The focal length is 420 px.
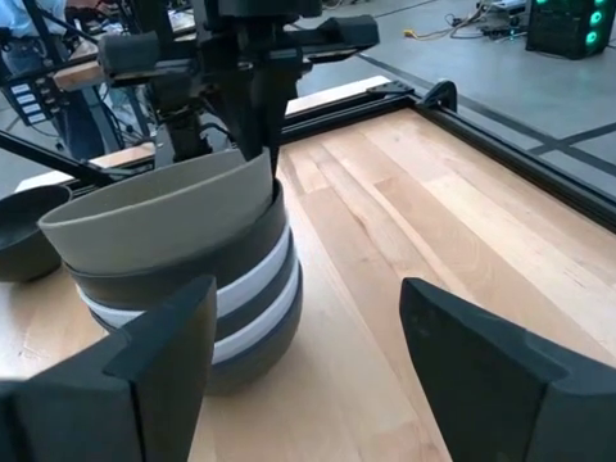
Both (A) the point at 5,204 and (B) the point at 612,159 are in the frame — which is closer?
(A) the point at 5,204

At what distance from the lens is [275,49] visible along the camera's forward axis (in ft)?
0.88

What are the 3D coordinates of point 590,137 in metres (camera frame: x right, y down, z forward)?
(1.318, -0.437, 2.024)

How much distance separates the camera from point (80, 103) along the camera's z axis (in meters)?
1.78

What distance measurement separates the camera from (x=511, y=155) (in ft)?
1.65

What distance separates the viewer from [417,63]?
3263 mm

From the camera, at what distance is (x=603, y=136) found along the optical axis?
2014 millimetres

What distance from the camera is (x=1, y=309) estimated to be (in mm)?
452

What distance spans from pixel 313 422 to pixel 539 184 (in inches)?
13.93

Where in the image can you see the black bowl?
(4, 235)

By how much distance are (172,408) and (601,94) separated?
9.501 feet

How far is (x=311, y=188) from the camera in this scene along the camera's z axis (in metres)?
0.55

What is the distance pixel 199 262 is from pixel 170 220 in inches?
1.17

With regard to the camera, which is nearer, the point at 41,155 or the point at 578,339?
the point at 578,339

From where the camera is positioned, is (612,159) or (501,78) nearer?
(612,159)

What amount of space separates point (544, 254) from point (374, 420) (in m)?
0.22

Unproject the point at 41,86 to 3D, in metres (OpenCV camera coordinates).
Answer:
(-1.125, -0.610, 1.639)

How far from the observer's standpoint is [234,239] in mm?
229

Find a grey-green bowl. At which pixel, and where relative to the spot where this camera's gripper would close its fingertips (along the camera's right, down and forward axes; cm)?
[167,204], offset (-7.2, -3.1, 9.2)
